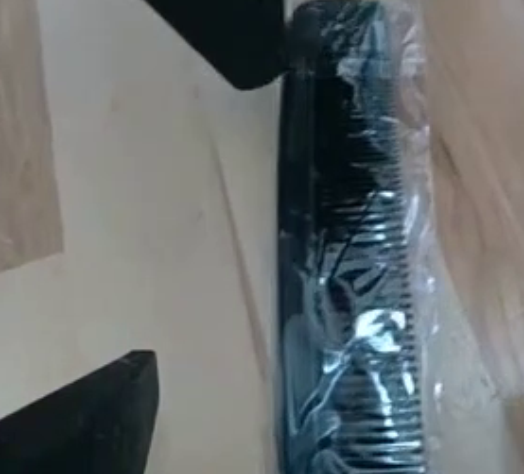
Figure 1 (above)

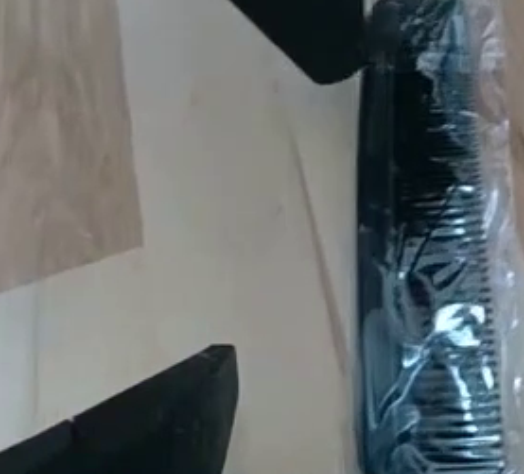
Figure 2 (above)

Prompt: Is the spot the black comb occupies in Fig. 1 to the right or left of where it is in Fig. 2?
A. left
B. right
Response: A

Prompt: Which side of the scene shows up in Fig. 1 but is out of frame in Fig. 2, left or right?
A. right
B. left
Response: A

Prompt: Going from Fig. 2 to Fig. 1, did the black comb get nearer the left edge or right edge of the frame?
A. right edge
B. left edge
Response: B

